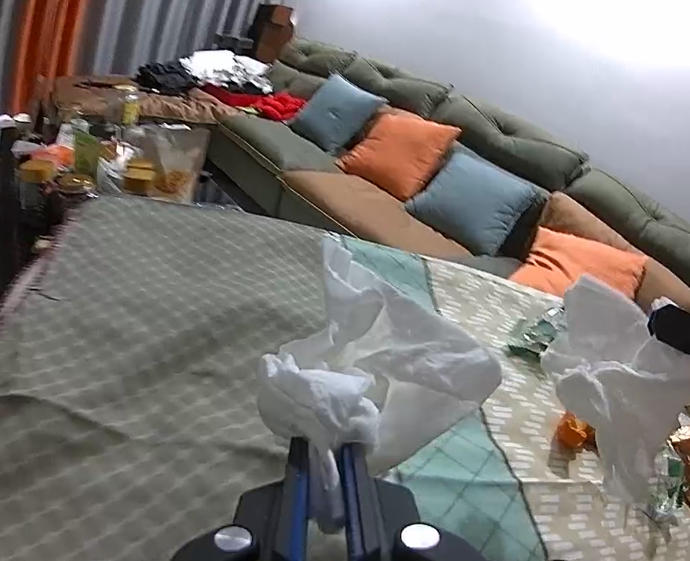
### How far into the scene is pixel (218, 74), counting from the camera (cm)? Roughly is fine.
~256 cm

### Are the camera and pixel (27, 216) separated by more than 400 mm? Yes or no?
Yes

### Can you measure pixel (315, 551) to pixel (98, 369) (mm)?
~134 mm

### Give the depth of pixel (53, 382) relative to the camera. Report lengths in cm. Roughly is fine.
~18 cm

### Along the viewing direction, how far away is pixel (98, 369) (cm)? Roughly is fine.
~20 cm

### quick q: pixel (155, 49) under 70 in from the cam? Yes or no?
No

